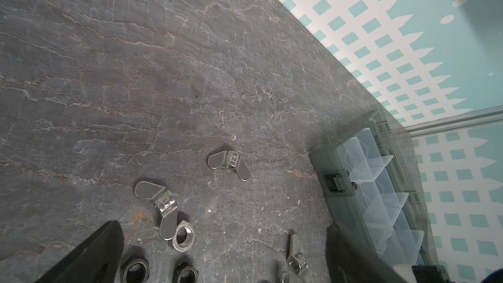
Input: the black hex nut at (185, 274) relative to the jaws, all three axes please
Answer in m.
Output: 0.032 m to the left, 0.122 m down, 0.050 m forward
Input: How far does the arm still need to advance before the fingertips are even with the silver nut at (185, 231)? Answer in m.
Output: 0.077 m
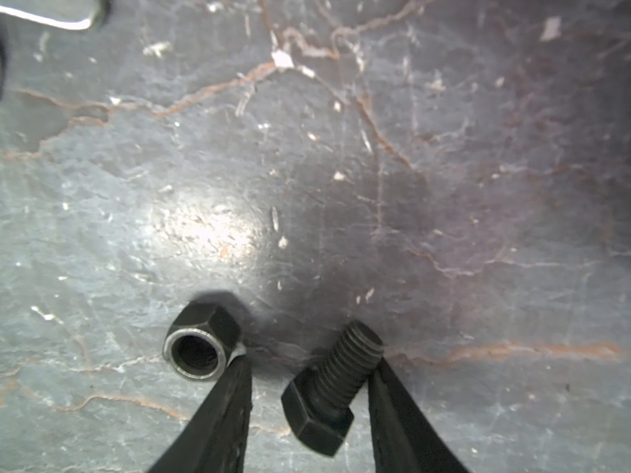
Input: the black screw at (317, 397) relative to the jaws, all three axes please
Answer in m.
Output: 0.003 m to the right, 0.000 m down, 0.007 m back
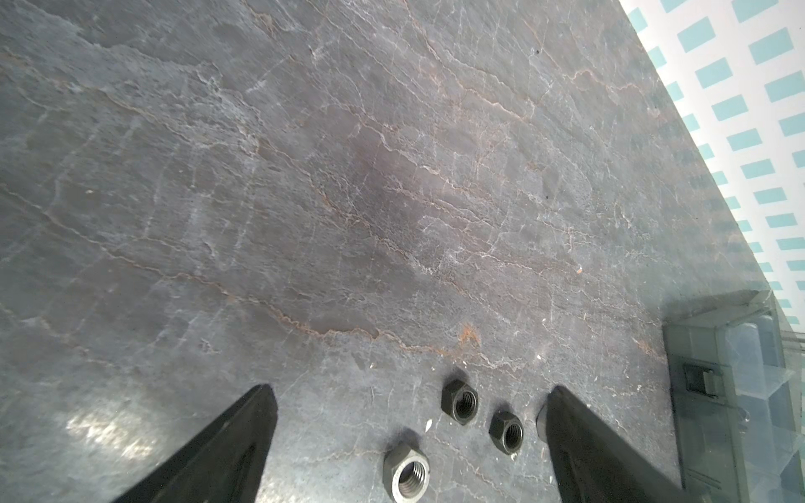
Input: the silver nut at (406, 467) relative to the jaws, all three axes please
Answer in m.
Output: 0.001 m to the right, 0.095 m down, 0.031 m forward
